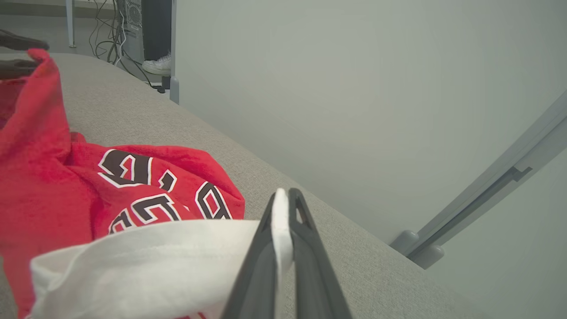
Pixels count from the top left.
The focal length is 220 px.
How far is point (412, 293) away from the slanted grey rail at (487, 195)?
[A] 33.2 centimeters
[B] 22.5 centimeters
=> A
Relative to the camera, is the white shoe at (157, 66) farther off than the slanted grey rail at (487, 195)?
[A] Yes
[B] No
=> A
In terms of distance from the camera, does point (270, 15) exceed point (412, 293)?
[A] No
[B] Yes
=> B
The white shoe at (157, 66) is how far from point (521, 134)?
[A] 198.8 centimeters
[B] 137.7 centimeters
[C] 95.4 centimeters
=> B
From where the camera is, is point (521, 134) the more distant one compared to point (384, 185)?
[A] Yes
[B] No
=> B
